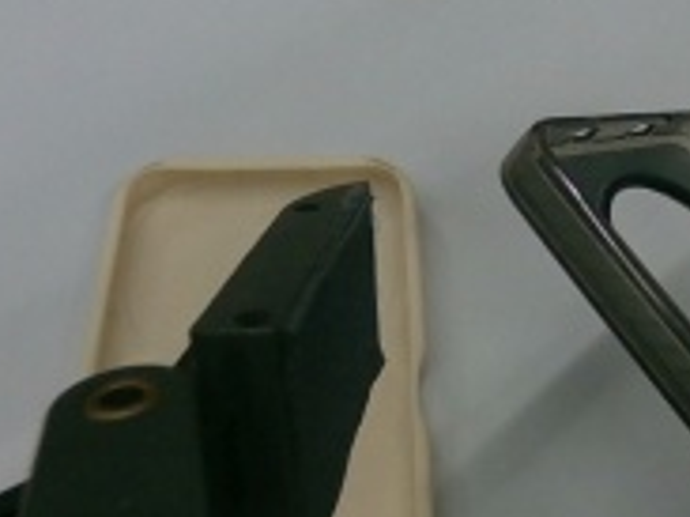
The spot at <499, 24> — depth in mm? Somewhere near 274mm.
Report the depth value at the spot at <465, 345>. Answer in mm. Its depth is about 226mm.
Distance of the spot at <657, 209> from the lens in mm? Around 244mm.
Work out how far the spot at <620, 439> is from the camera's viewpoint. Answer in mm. I'd estimate 214mm.
